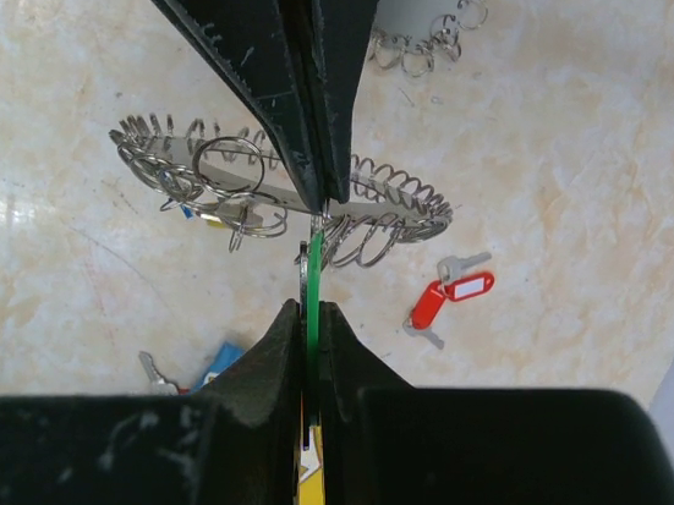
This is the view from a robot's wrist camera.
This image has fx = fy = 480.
Query: Give me the depth of pixel <493, 109>. A rough figure will do.
Result: 39 cm.
Query: pixel <284, 338> further than 5 cm from cam
Result: Yes.
Query: how far away is pixel <651, 363> from the camera in this shot
A rough figure will do.
Result: 55 cm.
Query: Which one is closer up, pixel <182, 258> or pixel <626, 174>?
Result: Pixel <182, 258>.
Query: Quick sanity check: pixel <491, 312> more than 20 cm out from the camera?
Result: Yes.
Query: Can you tell how far pixel <642, 164> is from the camera? A rough figure will do.
Result: 45 cm.
